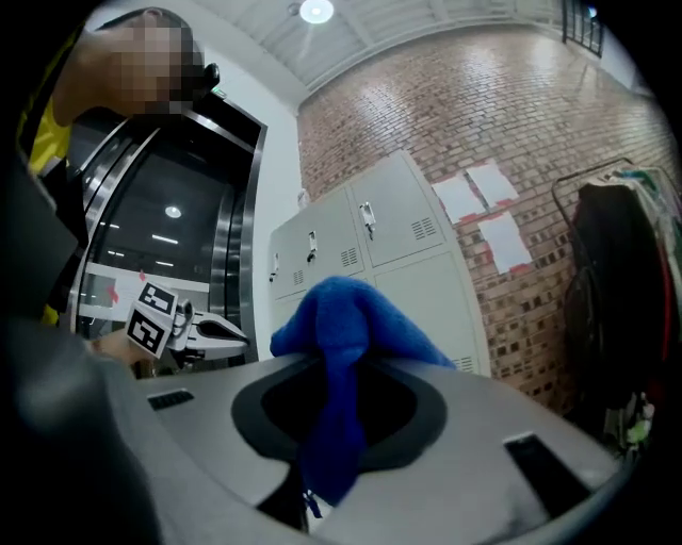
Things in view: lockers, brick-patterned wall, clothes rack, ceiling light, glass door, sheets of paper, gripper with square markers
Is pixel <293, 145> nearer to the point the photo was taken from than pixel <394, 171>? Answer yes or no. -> no
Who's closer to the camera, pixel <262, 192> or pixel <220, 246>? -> pixel <220, 246>
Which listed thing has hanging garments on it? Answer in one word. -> Rack
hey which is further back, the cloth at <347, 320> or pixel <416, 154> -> pixel <416, 154>
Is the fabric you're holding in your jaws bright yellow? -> No, it's blue.
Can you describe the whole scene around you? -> You are looking at an indoor room with pale grey lockers, a brick-patterned wall with white papers taped to it, and a rack of clothes on the right. A blue cloth is in front of the lockers, held at the gripper. On the left, a person with a blurred face stands near a dark glass door, and another gripper with black-and-white square markers is visible.
